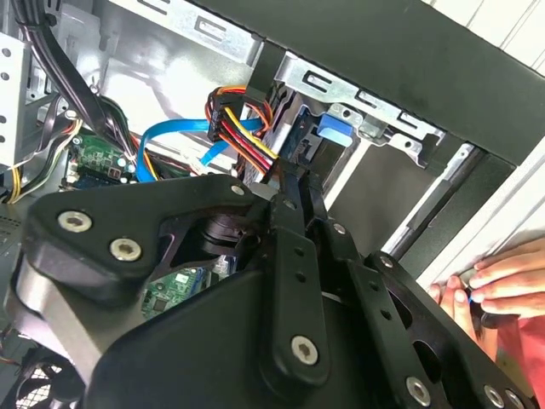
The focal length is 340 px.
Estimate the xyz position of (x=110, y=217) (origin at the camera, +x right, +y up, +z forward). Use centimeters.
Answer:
(-3.7, -0.4, 7.7)

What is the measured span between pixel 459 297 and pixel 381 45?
0.38 m

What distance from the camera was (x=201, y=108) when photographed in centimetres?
31.7

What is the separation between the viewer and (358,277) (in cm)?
9.7

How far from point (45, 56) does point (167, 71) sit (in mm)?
139

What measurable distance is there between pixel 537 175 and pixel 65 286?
446mm

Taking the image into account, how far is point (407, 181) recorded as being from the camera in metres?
0.21

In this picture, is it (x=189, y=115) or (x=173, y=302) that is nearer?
(x=189, y=115)

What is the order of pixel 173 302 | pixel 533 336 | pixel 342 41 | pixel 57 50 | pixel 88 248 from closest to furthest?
pixel 88 248, pixel 342 41, pixel 57 50, pixel 173 302, pixel 533 336

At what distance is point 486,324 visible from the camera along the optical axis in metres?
0.41

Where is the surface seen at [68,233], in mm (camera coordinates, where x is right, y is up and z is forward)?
(-41, -6, 67)

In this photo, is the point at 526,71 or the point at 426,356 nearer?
the point at 426,356

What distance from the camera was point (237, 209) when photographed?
0.11 metres

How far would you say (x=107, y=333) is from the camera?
65mm

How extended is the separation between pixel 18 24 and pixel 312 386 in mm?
196

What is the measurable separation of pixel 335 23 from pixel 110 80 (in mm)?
246

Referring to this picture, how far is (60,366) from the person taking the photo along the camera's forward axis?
0.35 meters

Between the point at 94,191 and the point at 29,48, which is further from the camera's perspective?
the point at 29,48

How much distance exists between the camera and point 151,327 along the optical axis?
0.209 feet

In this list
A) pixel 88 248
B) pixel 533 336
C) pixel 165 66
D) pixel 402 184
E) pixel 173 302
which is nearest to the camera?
pixel 88 248

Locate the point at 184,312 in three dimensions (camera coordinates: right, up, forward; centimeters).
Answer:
(-1.8, -2.3, 7.0)

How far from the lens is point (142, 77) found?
300mm

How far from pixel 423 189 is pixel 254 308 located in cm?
13.4
